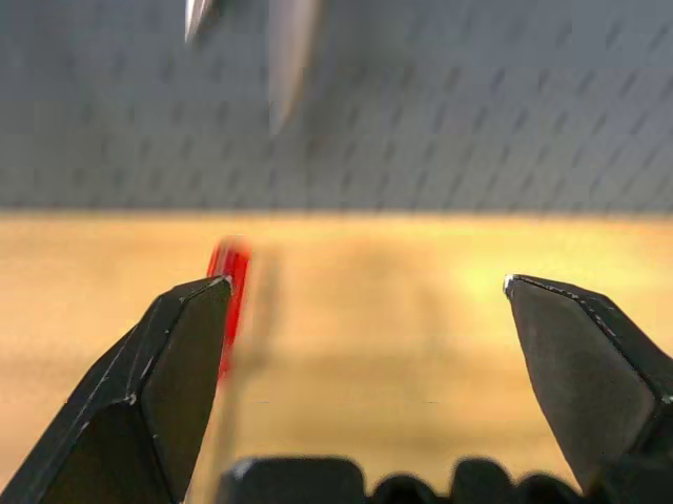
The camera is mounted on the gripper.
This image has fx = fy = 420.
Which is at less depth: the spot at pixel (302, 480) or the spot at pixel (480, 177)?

the spot at pixel (302, 480)

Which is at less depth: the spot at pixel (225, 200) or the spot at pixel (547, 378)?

the spot at pixel (547, 378)

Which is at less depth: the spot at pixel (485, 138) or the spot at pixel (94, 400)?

the spot at pixel (94, 400)

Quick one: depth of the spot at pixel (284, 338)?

approx. 0.219 m

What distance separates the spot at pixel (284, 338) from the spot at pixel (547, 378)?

approx. 0.152 m

